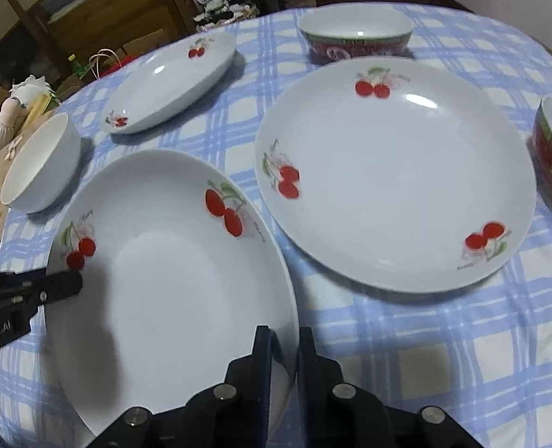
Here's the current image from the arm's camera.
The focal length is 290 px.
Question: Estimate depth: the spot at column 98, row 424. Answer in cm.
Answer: roughly 12.3 cm

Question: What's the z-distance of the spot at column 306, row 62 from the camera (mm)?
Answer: roughly 266 mm

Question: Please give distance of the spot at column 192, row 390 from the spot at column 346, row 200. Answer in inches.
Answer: roughly 5.8 in

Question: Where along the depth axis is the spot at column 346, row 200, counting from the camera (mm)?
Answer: roughly 184 mm

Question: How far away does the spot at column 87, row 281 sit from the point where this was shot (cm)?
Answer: roughly 17.2 cm

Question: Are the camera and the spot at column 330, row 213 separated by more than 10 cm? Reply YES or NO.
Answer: YES

